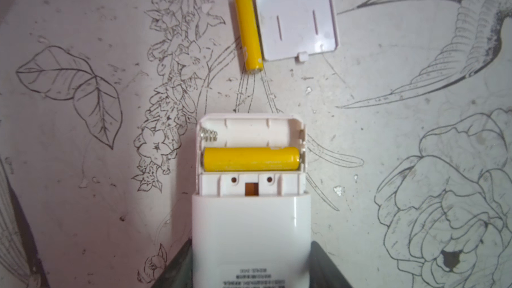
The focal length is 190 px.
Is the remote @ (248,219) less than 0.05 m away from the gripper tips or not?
yes
